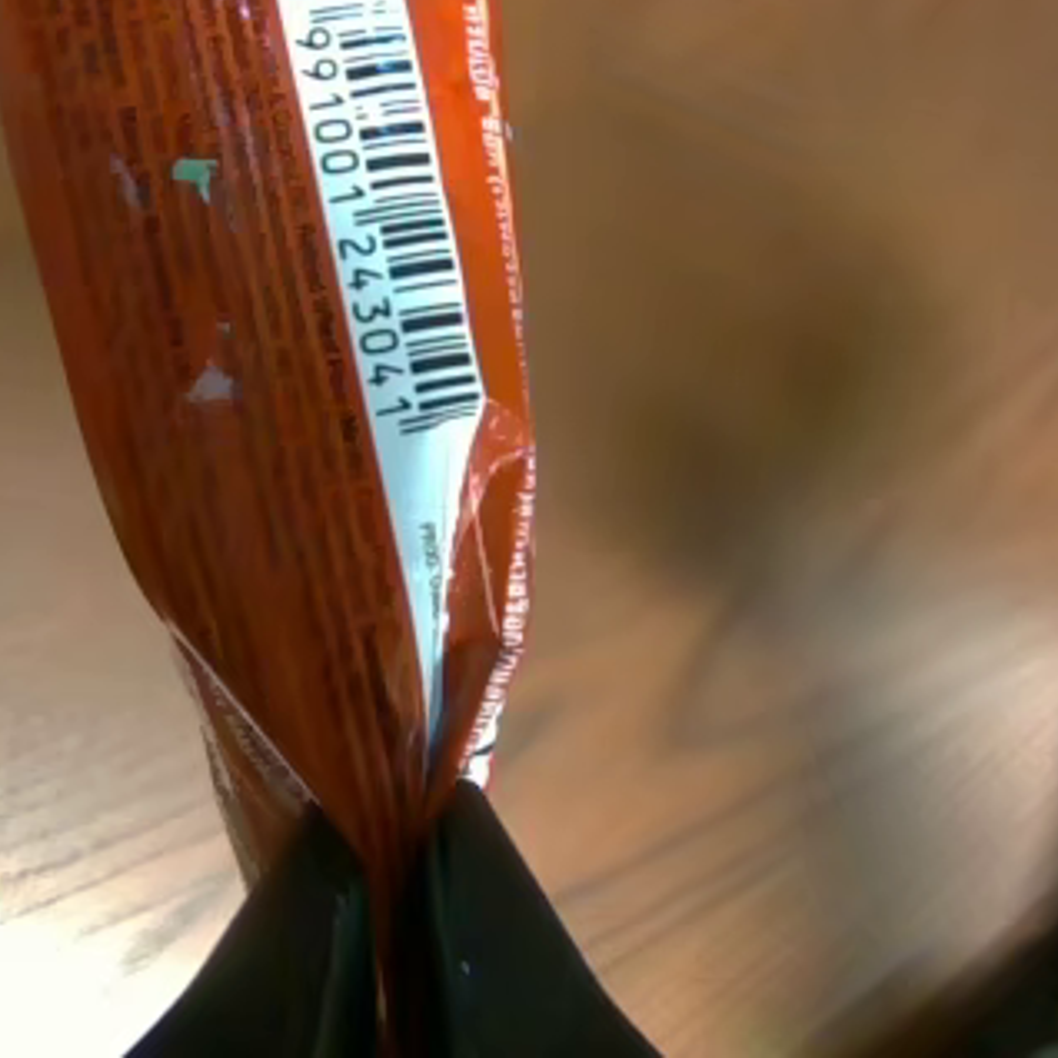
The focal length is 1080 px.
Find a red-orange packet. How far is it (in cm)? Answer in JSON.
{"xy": [231, 8], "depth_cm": 8.5}
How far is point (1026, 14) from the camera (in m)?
0.451
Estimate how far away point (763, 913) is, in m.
0.385
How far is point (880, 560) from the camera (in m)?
0.411
